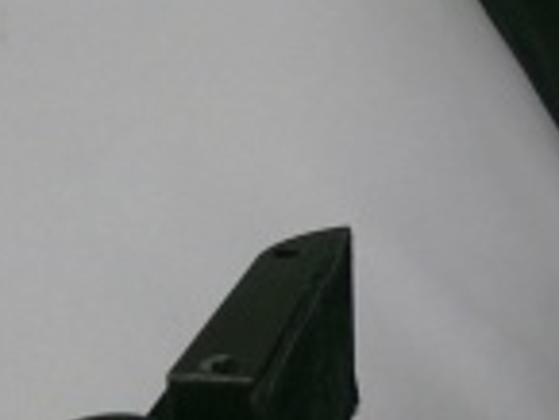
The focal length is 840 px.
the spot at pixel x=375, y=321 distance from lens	7.6 in
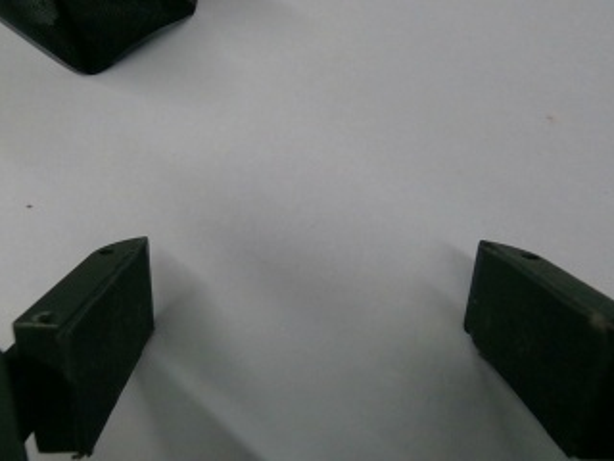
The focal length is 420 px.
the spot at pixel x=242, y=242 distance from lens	4.4 in
